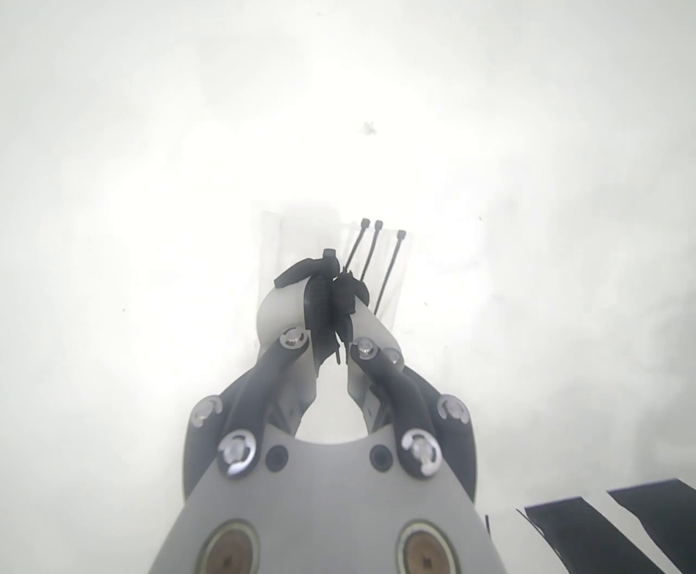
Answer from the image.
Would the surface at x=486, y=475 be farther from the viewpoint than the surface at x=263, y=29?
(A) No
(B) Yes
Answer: B
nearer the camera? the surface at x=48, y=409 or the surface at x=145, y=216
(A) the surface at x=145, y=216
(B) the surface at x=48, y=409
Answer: A
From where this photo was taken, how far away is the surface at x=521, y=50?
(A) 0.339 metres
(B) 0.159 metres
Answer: B
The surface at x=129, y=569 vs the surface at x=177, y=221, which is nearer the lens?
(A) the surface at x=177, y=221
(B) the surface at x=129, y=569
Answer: A
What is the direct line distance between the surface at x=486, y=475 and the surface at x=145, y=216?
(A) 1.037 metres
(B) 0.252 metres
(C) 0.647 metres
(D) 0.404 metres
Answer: D
